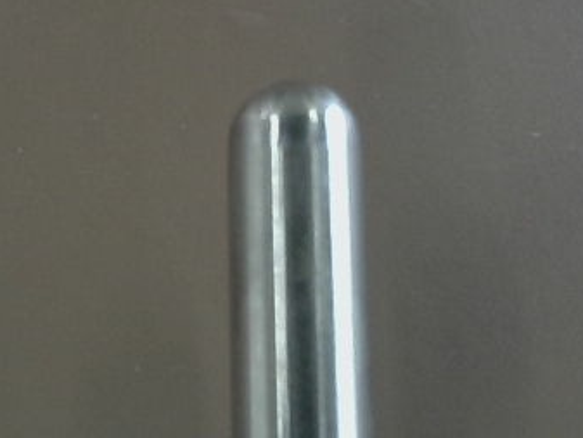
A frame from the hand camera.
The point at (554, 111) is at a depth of 210 millimetres.
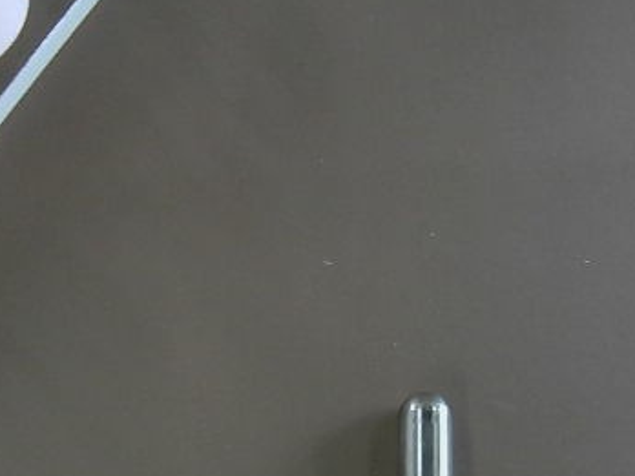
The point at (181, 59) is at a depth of 409 millimetres.
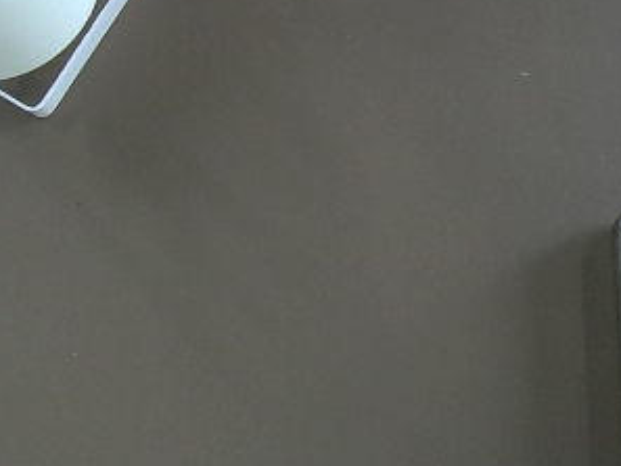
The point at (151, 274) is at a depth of 411 millimetres.
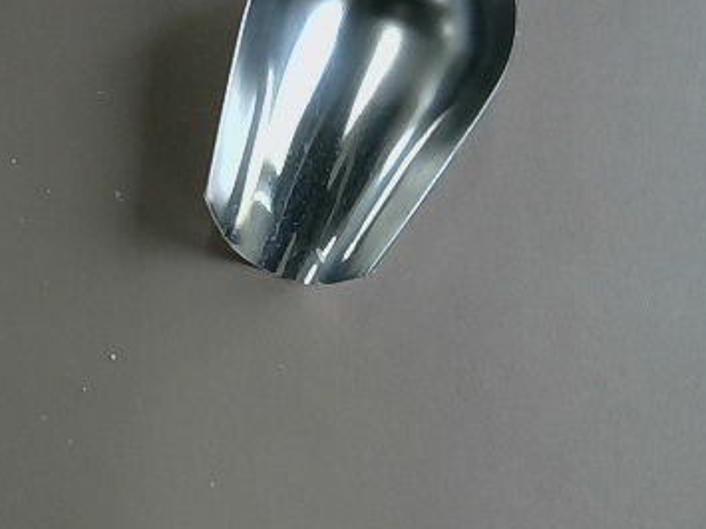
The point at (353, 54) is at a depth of 352 millimetres.
